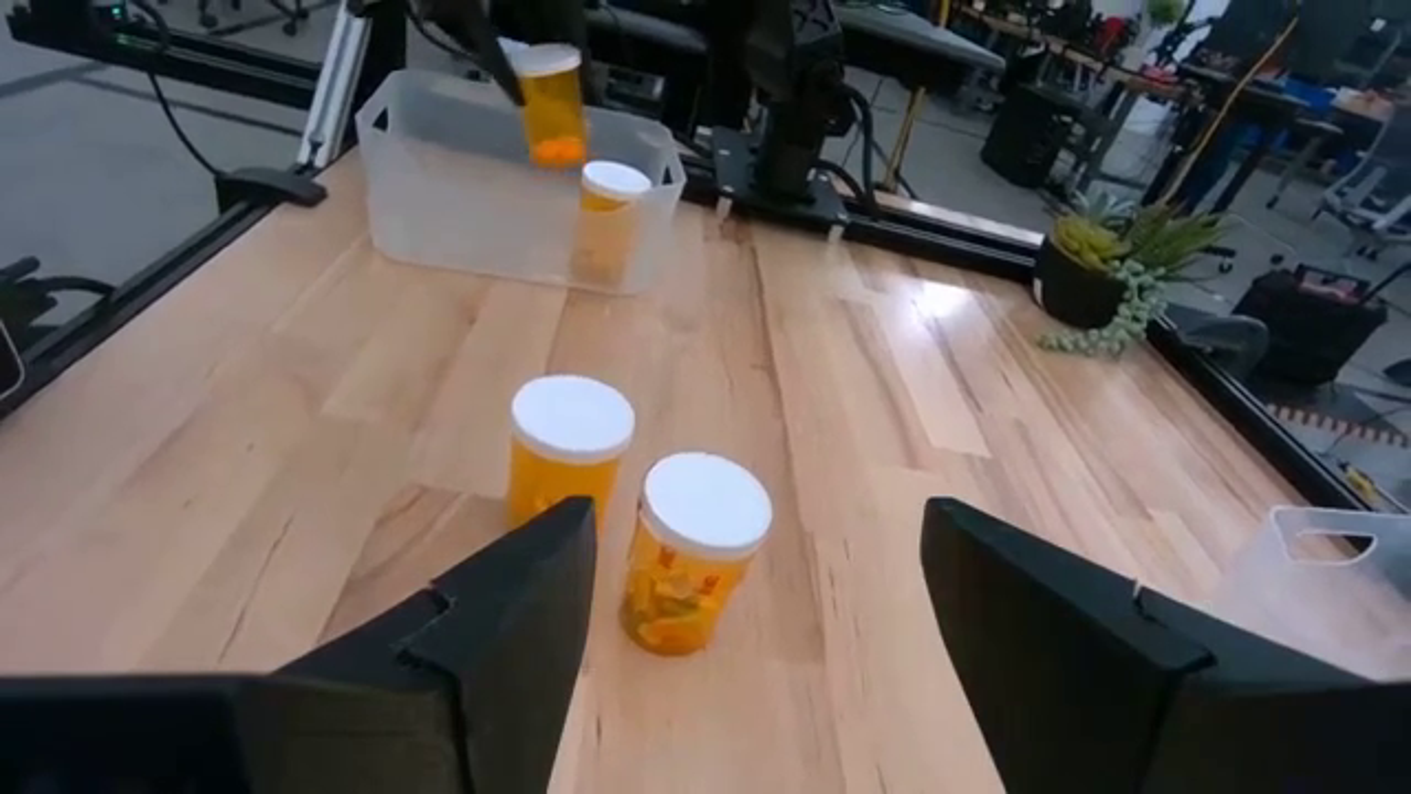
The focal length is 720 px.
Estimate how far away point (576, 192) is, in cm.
44.0
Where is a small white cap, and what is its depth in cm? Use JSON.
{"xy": [614, 179], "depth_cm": 44.7}
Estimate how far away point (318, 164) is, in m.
0.521
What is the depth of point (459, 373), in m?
0.376
